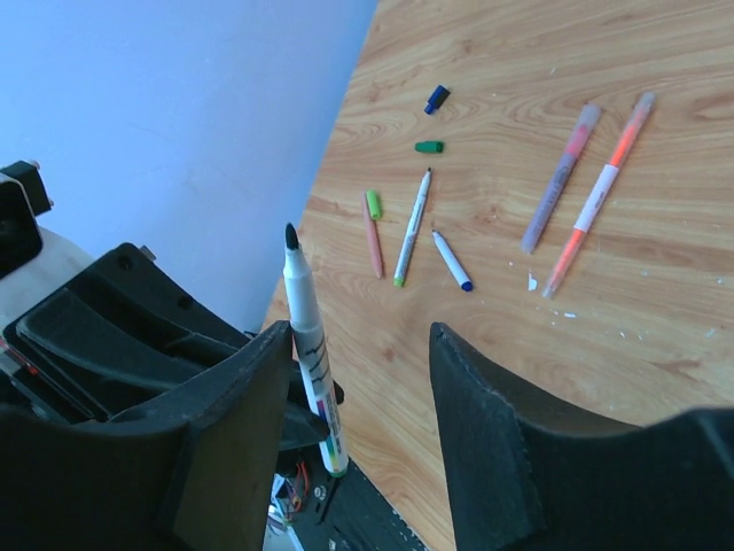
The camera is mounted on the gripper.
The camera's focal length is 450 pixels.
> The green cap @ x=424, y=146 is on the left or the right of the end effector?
right
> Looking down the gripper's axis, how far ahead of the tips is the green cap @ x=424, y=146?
roughly 347 millimetres
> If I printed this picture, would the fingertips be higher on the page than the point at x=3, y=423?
yes
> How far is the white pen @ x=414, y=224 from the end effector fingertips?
roughly 339 millimetres
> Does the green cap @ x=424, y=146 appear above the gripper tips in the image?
yes
